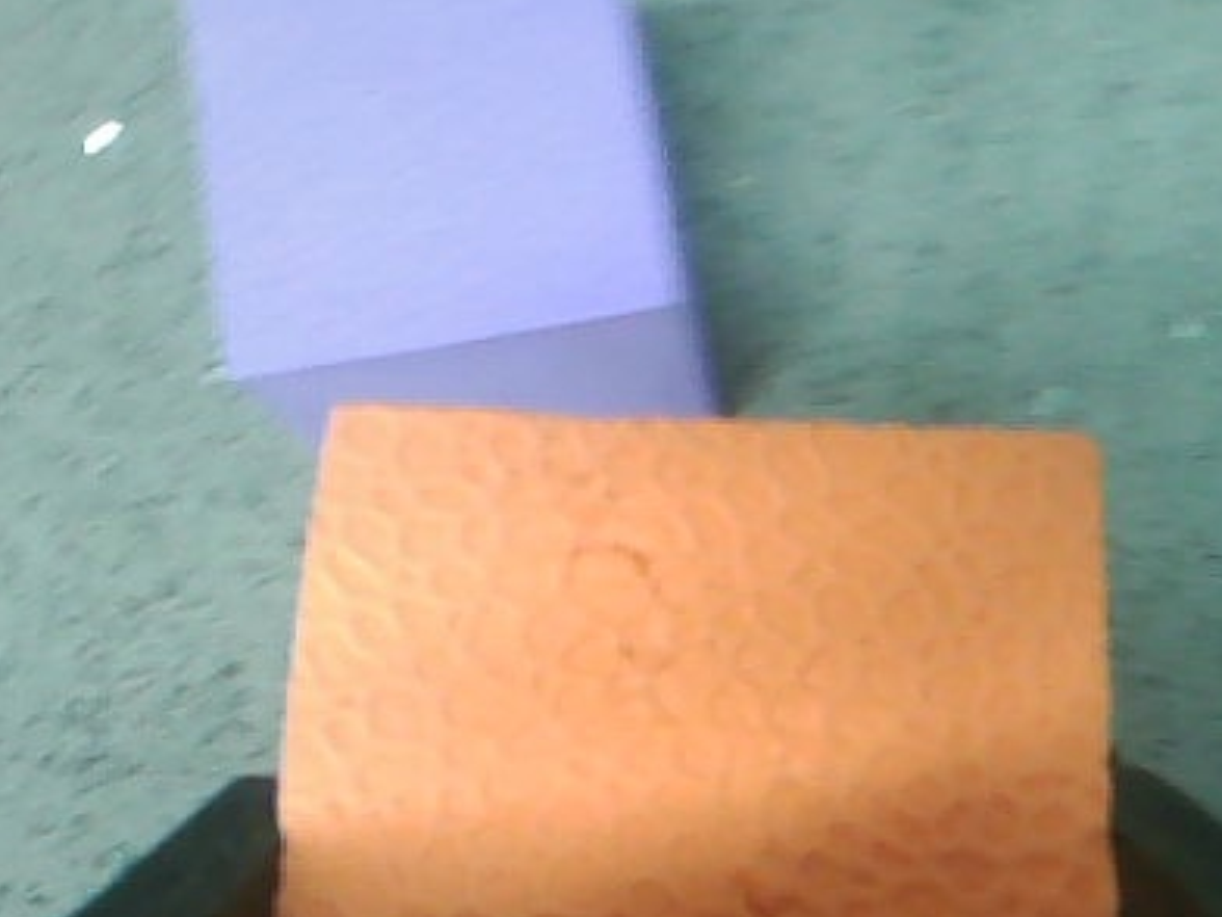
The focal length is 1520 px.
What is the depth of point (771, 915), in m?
0.101
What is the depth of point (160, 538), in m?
0.260
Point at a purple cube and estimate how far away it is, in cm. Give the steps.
Location: (431, 154)
Edge pixels: (213, 238), (661, 157)
Span in pixels = √((661 − 213)² + (238 − 157)²) = 455 px
Physical span ≈ 6.1 cm
Depth = focal length × physical span / span in pixels = 1520 × 6.1 / 455 = 20.4 cm
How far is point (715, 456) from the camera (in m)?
0.114
